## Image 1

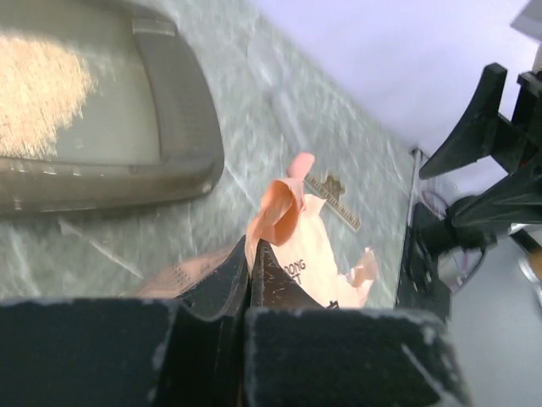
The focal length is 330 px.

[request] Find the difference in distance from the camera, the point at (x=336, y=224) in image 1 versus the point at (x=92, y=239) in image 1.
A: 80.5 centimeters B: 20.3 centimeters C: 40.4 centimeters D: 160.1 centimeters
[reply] B
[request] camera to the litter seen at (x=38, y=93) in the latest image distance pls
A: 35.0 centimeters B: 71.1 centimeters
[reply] A
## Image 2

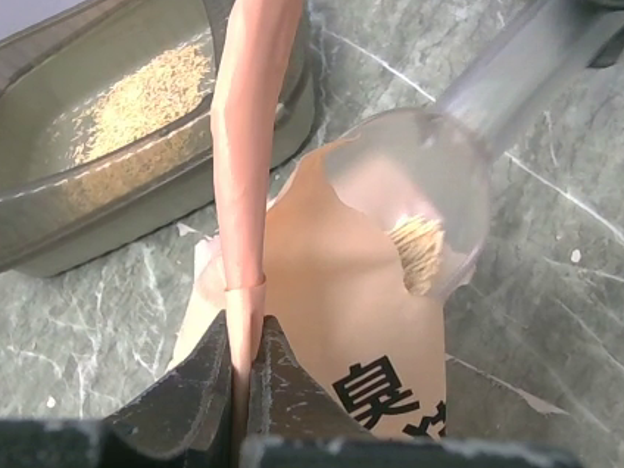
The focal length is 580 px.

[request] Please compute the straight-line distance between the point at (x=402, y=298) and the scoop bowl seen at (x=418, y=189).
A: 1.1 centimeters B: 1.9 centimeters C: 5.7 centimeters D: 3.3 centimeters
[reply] D
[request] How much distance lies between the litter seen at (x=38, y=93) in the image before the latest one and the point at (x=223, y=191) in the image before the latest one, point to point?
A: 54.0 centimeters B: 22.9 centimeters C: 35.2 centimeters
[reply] B
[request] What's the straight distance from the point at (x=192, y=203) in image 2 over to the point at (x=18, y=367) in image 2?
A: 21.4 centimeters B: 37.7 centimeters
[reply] A
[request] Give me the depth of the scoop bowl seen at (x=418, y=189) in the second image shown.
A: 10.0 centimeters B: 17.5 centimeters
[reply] B
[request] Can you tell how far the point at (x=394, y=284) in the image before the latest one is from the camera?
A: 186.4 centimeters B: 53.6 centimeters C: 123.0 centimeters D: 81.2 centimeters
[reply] B
